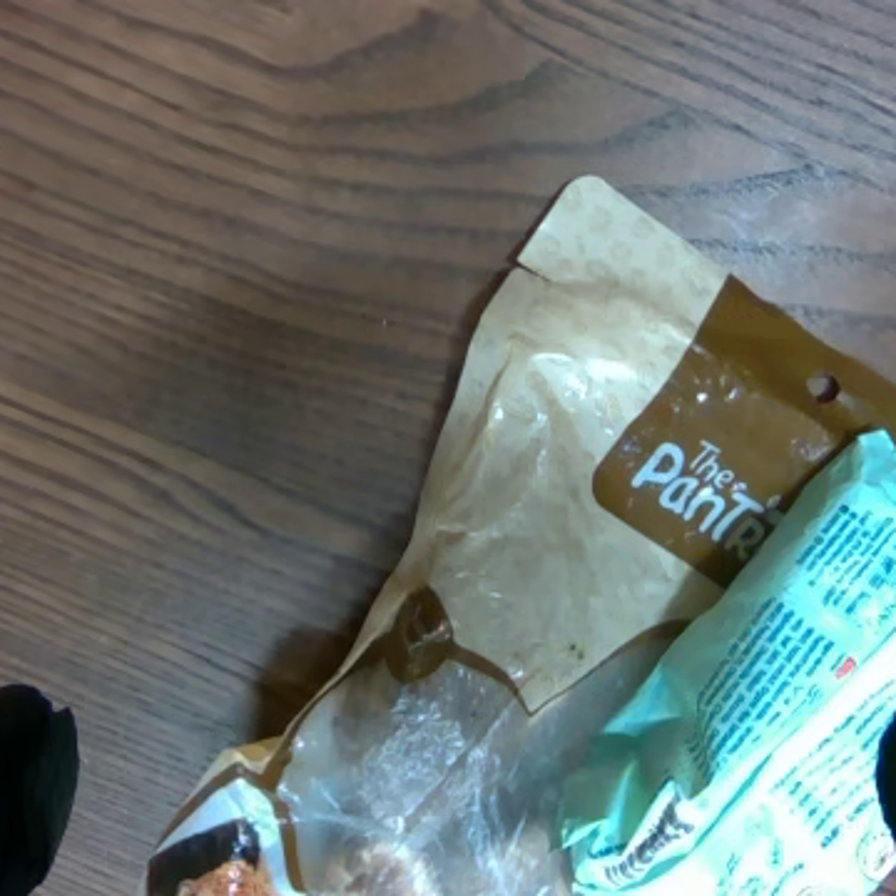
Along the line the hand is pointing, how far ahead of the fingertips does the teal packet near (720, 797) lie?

5.1 cm

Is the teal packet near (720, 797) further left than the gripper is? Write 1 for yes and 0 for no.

0

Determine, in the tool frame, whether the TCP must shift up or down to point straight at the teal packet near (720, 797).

down

